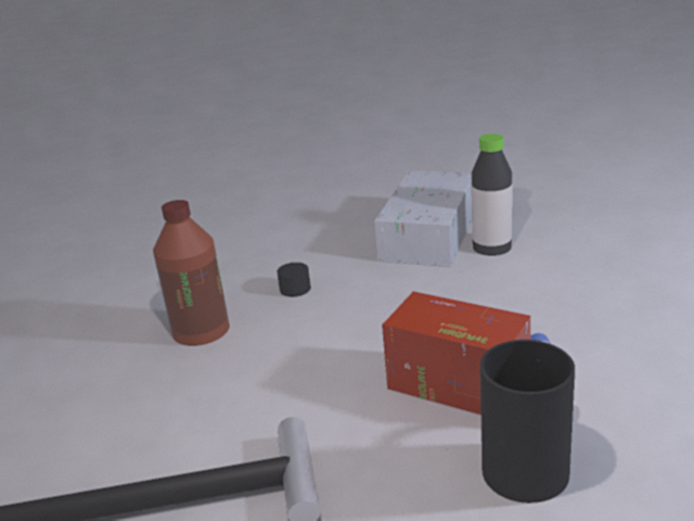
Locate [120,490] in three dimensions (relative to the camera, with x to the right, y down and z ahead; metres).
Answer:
(-0.193, 0.196, 0.687)

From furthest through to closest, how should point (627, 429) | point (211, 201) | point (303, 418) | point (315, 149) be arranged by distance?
1. point (315, 149)
2. point (211, 201)
3. point (303, 418)
4. point (627, 429)

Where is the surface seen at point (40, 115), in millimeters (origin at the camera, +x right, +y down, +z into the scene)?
(-691, -326, 1817)

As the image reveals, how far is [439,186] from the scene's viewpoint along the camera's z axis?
3.635ft

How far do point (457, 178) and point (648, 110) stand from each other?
1.832ft

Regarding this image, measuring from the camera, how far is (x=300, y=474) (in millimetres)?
682

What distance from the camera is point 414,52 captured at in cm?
200.7

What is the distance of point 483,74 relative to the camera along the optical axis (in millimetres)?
1783

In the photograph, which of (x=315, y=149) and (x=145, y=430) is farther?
(x=315, y=149)

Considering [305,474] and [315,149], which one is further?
[315,149]

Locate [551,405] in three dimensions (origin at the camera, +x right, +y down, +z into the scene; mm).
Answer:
(157, 111, 620)

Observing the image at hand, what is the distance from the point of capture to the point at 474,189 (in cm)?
101.6

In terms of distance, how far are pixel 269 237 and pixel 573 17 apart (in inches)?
55.19

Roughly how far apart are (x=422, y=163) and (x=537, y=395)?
0.784 m

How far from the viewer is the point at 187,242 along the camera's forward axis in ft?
2.858

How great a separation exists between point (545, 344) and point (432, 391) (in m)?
0.155

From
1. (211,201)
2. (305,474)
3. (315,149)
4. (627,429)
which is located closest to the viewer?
(305,474)

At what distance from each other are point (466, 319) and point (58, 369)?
0.463 metres

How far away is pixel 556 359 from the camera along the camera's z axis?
66.6cm

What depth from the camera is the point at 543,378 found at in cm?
68.5

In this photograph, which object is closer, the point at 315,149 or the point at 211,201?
the point at 211,201

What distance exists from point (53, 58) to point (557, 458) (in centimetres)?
210.6

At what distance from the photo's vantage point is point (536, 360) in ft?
2.234
